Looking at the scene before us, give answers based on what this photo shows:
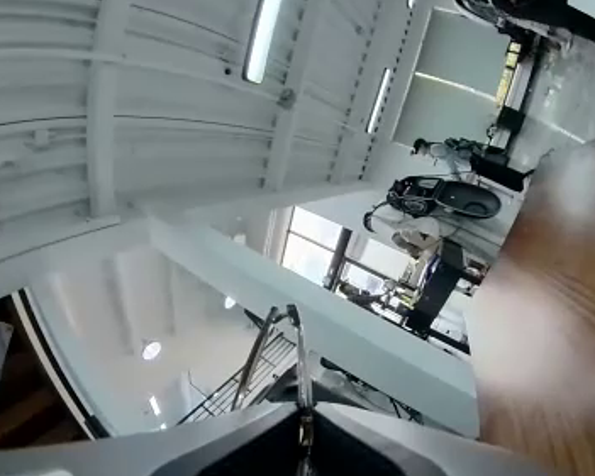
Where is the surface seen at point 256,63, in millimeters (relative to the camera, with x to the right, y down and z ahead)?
(-316, -1360, 1833)

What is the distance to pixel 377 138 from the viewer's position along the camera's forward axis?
552.0cm

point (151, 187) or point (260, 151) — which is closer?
point (151, 187)

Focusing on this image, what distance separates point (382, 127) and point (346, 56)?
229.8 cm

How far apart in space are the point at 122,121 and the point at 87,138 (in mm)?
291

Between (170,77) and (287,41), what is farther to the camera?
(287,41)

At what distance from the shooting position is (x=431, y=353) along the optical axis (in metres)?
0.99

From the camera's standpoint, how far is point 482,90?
411.0 cm

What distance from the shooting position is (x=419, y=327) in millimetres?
1436

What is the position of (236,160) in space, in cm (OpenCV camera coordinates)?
(-62.7, -81.3, 261.6)

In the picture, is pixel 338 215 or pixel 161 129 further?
pixel 338 215

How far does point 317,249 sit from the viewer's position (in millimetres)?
7110

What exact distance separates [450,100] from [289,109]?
13.435 ft

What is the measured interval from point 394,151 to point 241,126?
4085mm

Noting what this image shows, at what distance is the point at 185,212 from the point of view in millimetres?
1891

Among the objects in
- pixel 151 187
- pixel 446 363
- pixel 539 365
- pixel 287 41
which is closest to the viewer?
pixel 539 365

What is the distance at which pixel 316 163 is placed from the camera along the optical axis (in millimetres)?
4000

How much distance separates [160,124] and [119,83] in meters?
0.43

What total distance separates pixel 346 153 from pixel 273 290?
3837mm

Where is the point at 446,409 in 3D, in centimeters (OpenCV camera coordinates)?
(65.9, 73.2, 86.2)

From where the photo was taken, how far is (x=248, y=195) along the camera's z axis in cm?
270.8

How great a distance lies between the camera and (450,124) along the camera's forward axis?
15.177 feet

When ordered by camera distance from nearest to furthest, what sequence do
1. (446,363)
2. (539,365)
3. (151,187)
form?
(539,365) < (446,363) < (151,187)
